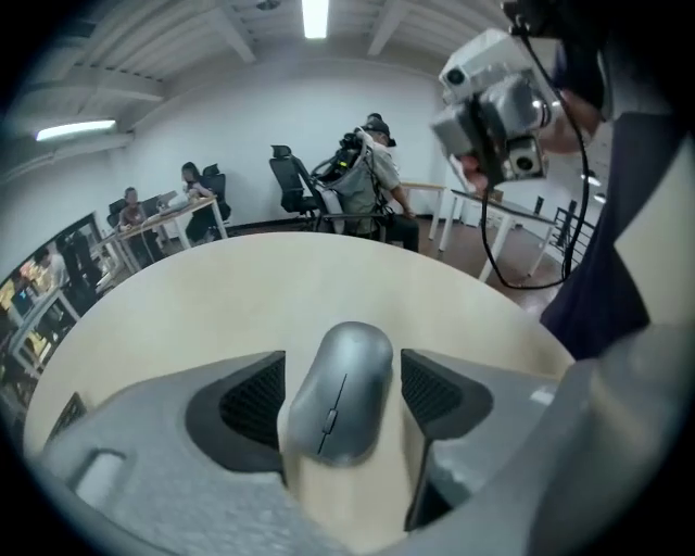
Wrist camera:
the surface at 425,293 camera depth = 0.22 m.
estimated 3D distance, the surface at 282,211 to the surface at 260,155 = 1.02 m.
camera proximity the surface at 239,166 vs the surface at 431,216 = The surface at 239,166.
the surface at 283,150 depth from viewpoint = 1.83 m.
